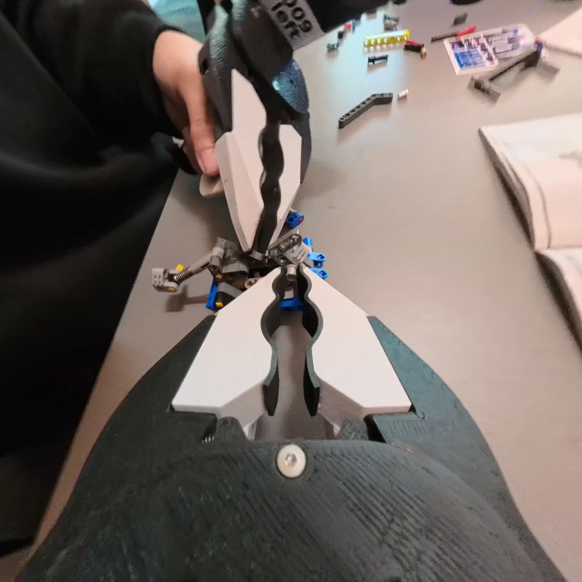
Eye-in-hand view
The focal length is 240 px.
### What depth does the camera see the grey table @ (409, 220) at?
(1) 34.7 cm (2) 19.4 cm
(2)

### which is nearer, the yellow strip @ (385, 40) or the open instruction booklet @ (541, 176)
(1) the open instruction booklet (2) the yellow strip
(1)

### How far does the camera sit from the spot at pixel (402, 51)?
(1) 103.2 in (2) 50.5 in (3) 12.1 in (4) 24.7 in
(3)

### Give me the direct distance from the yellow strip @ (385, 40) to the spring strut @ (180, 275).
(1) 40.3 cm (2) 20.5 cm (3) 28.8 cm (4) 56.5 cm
(1)

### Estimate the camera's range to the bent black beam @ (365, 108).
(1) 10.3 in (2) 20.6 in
(1)

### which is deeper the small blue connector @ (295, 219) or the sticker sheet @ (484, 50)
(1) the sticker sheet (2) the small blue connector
(1)

